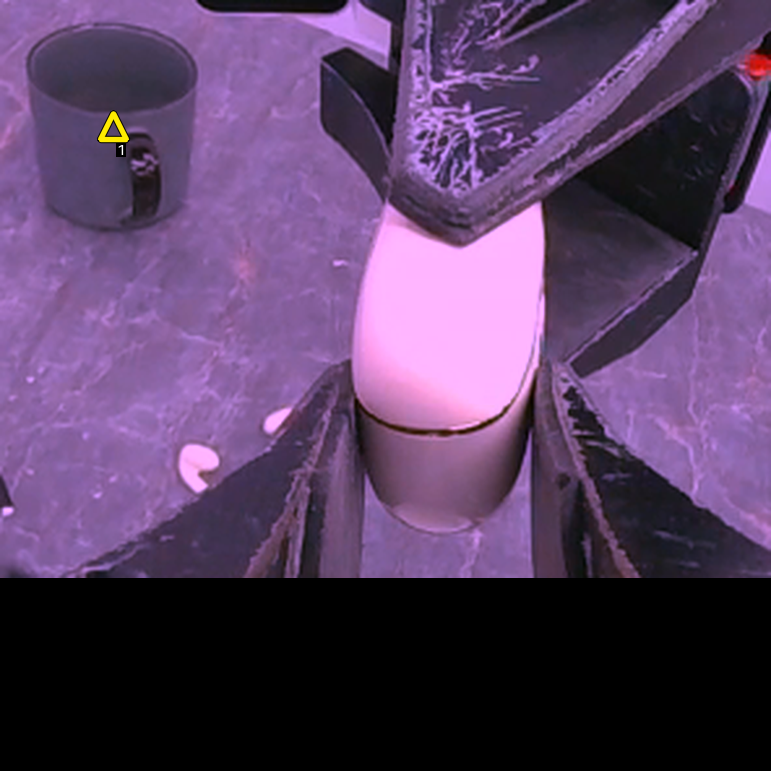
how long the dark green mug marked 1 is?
It's 0.118 m long.
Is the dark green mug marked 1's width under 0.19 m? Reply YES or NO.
YES
